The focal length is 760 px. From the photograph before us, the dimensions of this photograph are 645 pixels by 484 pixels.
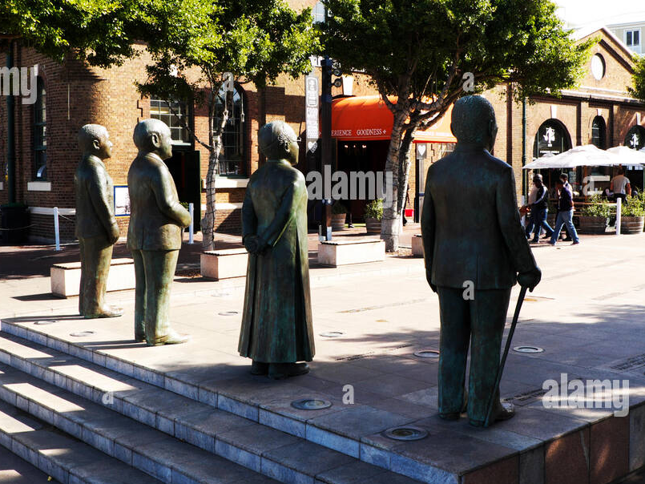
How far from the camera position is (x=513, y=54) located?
54.7 feet

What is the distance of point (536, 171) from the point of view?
29.8m

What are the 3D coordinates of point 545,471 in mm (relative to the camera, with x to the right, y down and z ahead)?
(1259, 1295, 4263)

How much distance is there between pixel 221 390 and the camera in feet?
18.2

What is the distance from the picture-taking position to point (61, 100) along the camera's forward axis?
62.0 ft

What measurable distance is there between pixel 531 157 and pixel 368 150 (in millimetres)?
7826

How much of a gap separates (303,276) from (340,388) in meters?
0.89

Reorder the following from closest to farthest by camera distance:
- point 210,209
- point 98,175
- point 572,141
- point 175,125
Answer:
point 98,175 → point 210,209 → point 175,125 → point 572,141

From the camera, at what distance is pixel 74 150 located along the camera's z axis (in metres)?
19.0

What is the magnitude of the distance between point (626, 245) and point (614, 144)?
1662 cm

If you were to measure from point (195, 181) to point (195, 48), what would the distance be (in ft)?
22.8

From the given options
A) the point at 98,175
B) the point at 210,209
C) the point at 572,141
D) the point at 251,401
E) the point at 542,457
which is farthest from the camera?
the point at 572,141

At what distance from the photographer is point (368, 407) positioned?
5121mm

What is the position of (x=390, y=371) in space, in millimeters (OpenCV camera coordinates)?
(563, 1065, 6249)

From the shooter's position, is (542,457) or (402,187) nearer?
(542,457)

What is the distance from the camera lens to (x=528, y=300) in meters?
10.1

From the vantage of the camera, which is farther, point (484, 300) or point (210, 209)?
point (210, 209)

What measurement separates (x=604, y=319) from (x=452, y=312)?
4498 millimetres

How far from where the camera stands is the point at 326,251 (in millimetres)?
14037

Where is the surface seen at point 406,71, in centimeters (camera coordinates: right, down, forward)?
(189, -382, 1684)

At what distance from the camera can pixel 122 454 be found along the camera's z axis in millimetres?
5263

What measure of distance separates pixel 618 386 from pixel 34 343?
18.9ft
